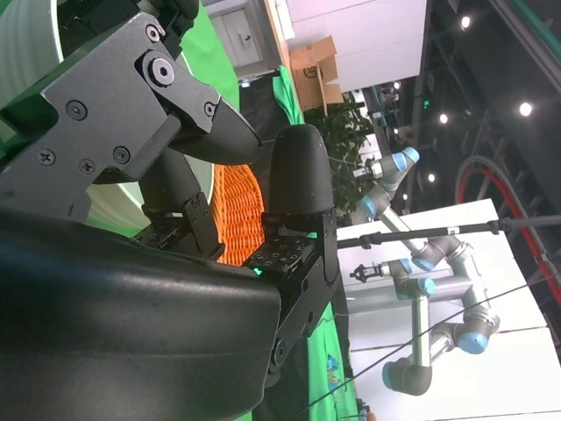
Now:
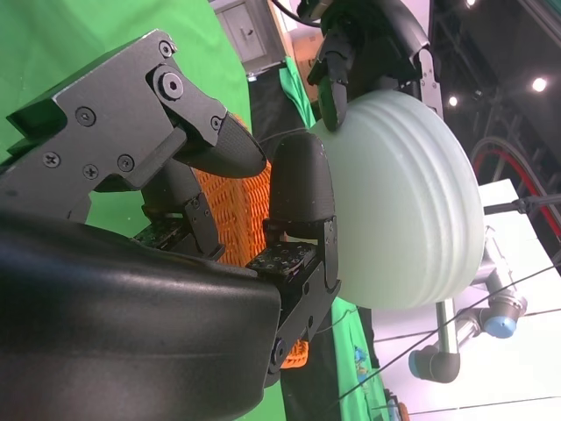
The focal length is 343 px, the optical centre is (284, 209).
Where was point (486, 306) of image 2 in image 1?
[461, 322]
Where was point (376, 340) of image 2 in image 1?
[352, 350]
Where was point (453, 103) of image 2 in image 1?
[443, 120]
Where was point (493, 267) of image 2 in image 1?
[470, 284]
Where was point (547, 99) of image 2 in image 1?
[532, 124]
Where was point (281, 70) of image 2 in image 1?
[275, 78]
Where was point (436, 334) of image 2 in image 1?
[409, 346]
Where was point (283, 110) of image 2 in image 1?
[274, 118]
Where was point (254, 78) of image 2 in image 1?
[247, 84]
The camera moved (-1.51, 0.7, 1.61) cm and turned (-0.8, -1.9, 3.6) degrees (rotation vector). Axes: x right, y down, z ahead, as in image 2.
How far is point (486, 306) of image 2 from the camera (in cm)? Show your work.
In image 1: (461, 322)
Lens distortion: small
Corrected for the turn = (461, 322) rotated by (0.8, 1.9, -3.6) degrees = (482, 307)
Shift in x = 482 - 486 = -4 px, too small to triangulate
Depth by eye ≈ 165.2 cm
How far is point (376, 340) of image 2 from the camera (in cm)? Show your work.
In image 1: (352, 350)
Lens distortion: small
Corrected for the turn = (352, 350) rotated by (0.8, 1.9, -3.6) degrees = (372, 341)
Shift in x = 372 - 376 = -4 px, too small to triangulate
Depth by eye ≈ 195.4 cm
